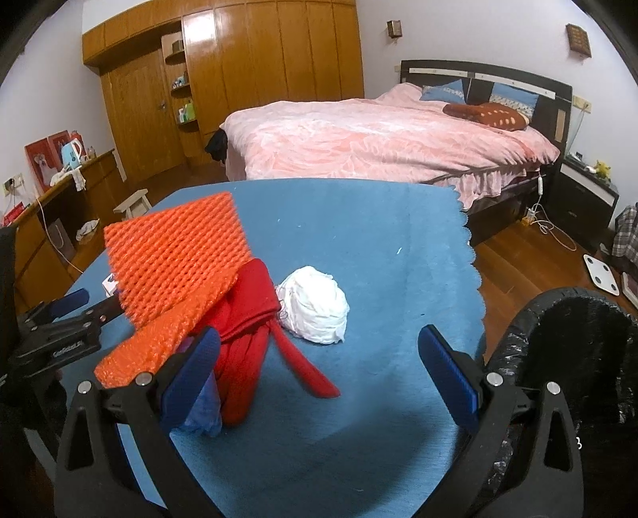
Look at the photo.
How far back from the lens is the small white stool at pixel column 133, row 205 (inches)? Roughly is fine. Don't use digits. -> fifty-four inches
How far back from the lens is the spot at pixel column 184, row 405 (inches)? Roughly is fine. Don't use digits. -> three inches
How far back from the lens is the double bed at pixel column 390, row 140 (inches)? Roughly is fine. Don't use digits. -> twenty-four inches
How far back from the lens is the spot at pixel column 396, row 397 (inches)? Roughly is fine. Don't use digits. -> five inches
How far back from the lens is the spot at pixel column 287, row 389 (inches)? Roughly is fine. Don't use digits. -> six inches
How far back from the lens is the spot at pixel column 367, row 241 (inches)? Roughly is fine. Don't use digits. -> eleven inches
